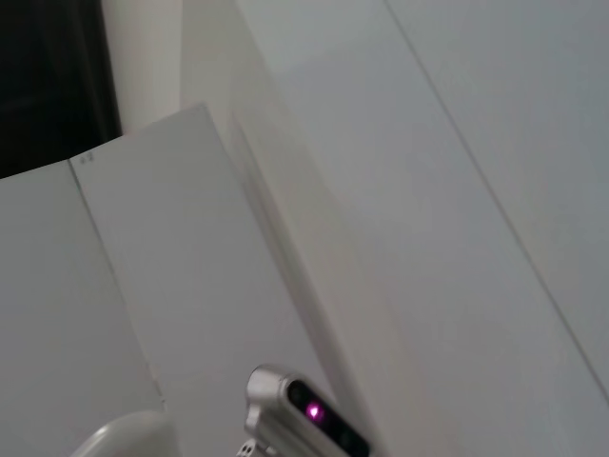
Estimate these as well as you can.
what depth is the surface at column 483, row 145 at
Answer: about 550 mm
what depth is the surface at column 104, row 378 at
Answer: about 1341 mm
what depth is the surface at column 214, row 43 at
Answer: about 1182 mm
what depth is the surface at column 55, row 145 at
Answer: about 4270 mm
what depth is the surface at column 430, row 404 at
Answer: about 876 mm
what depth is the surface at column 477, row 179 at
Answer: about 578 mm
